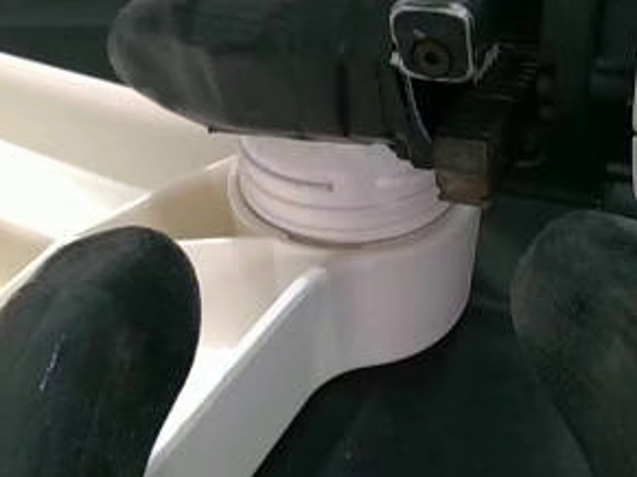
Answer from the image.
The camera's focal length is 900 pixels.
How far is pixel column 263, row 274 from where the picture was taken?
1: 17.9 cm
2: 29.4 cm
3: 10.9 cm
1
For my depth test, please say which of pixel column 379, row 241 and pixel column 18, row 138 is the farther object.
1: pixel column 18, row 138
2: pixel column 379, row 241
1
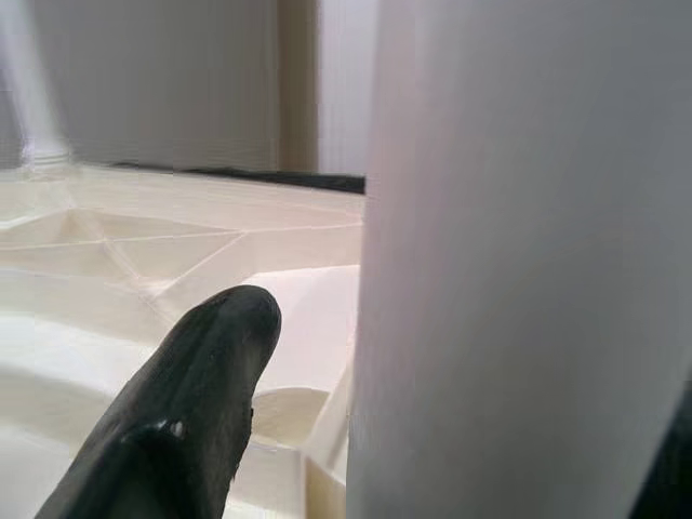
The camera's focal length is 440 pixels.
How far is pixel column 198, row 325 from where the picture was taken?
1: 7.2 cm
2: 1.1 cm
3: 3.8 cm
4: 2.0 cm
1
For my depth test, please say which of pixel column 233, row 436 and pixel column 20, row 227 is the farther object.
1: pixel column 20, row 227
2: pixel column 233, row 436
1
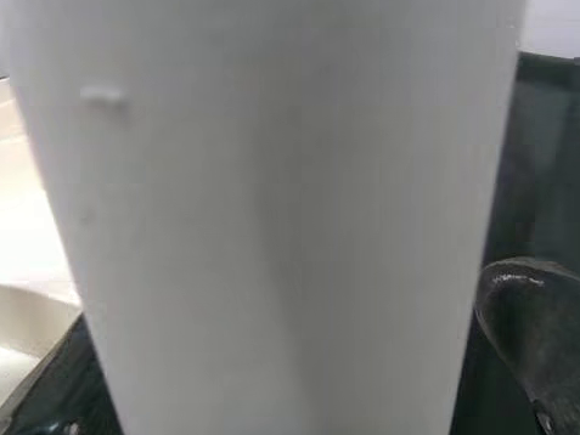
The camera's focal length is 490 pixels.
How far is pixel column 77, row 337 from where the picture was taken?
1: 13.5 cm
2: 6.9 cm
2
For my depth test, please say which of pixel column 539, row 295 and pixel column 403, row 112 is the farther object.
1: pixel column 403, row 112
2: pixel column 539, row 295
2
